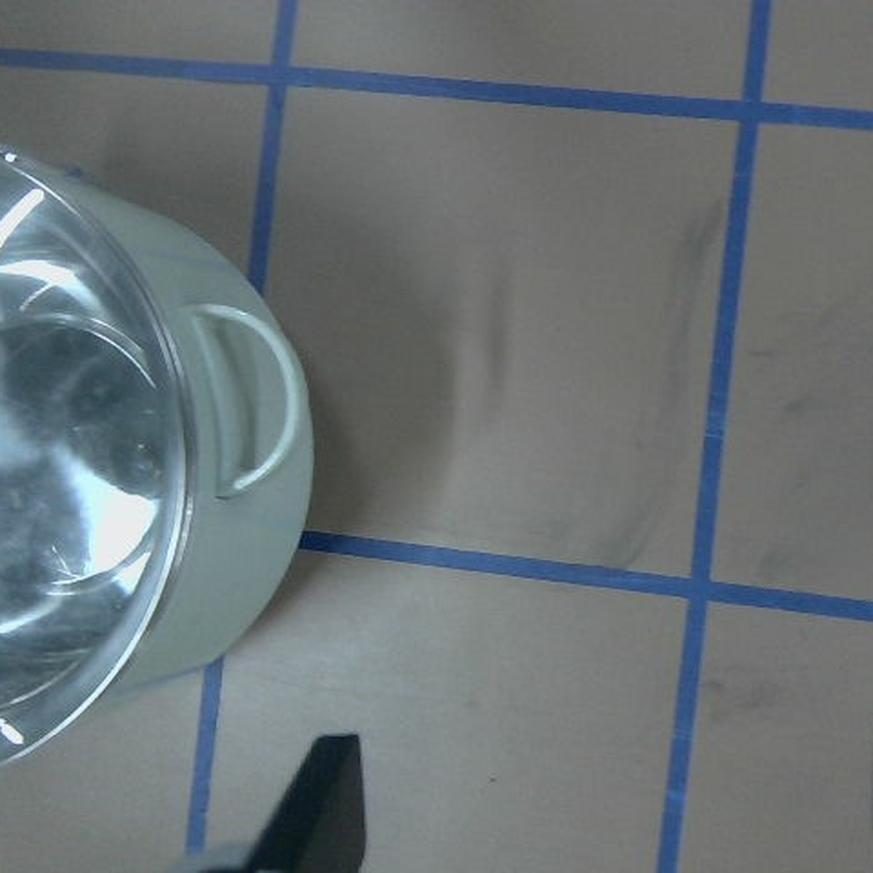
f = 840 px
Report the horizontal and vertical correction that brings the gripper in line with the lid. 23.8 cm to the left; 3.7 cm up
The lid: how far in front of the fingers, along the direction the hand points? roughly 24.4 cm
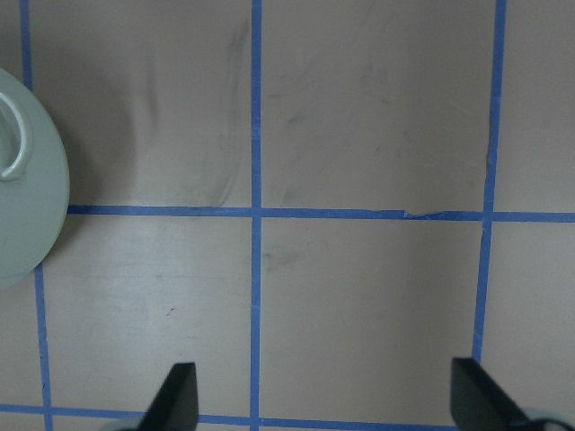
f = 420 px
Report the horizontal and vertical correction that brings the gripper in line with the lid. 24.3 cm to the left; 6.9 cm up
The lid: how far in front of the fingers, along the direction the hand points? roughly 22.2 cm
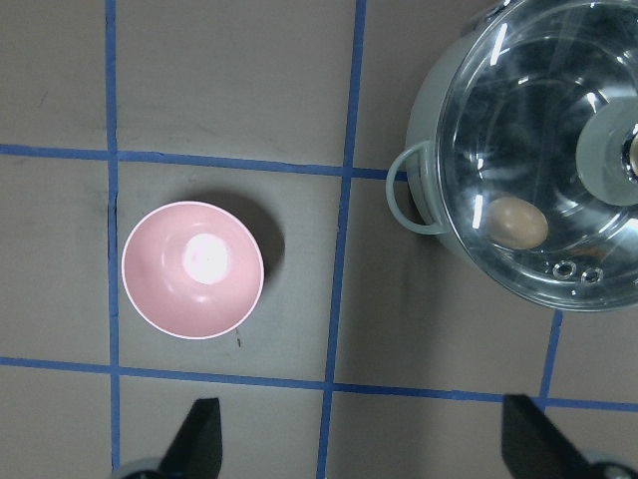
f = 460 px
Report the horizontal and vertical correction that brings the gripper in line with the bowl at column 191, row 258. 14.8 cm to the left; 0.5 cm up
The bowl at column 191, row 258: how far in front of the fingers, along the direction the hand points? roughly 32.3 cm
